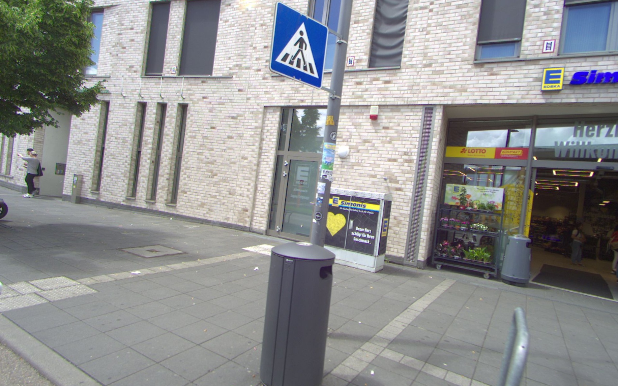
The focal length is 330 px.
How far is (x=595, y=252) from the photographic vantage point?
54.1 feet

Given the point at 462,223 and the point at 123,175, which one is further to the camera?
the point at 123,175

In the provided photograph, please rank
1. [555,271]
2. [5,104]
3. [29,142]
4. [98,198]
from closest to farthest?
[5,104], [555,271], [98,198], [29,142]

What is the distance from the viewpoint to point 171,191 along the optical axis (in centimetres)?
1123

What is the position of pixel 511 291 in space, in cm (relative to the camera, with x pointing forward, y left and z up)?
(635, -393, -185)

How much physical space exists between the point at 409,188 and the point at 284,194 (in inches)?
138

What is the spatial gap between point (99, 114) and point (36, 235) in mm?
7102

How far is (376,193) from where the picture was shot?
8.13 metres

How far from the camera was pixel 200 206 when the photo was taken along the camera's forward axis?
10.6 meters

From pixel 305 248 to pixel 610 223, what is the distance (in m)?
18.7

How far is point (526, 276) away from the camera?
673cm

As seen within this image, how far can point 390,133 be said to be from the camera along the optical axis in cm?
802

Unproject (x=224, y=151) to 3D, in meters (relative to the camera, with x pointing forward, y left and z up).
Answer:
(10.36, 2.60, 1.25)

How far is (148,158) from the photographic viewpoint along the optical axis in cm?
1143

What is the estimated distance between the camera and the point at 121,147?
11.9m

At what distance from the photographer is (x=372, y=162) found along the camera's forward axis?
8238mm

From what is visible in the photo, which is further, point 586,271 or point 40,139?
point 40,139

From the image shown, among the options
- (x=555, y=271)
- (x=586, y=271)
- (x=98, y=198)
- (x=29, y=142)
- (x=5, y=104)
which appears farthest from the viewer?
(x=29, y=142)

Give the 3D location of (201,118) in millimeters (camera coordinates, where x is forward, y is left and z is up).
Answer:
(10698, 3410, 2292)

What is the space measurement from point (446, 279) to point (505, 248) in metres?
2.15

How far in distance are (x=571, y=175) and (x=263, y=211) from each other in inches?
421

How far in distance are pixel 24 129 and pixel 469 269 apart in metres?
9.60
